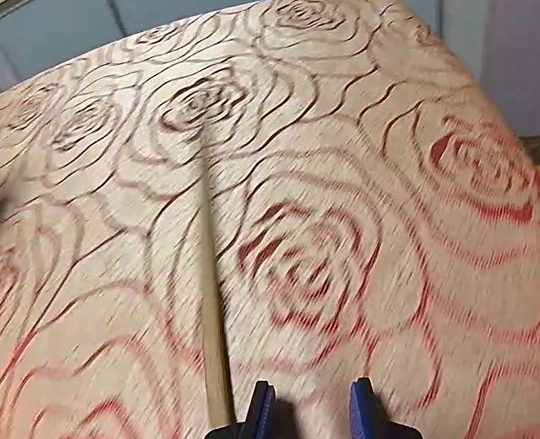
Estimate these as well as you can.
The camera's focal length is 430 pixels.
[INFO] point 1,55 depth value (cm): 96.9
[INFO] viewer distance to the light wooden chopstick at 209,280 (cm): 16.4
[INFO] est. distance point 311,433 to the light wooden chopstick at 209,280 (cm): 7.2
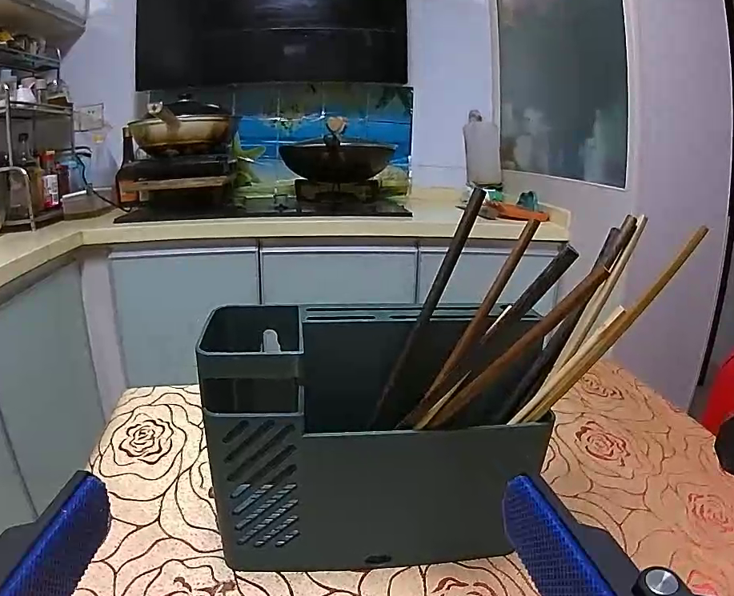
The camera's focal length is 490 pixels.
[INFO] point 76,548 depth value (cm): 8.0
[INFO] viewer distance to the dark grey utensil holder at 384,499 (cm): 28.0
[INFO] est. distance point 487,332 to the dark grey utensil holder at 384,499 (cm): 11.7
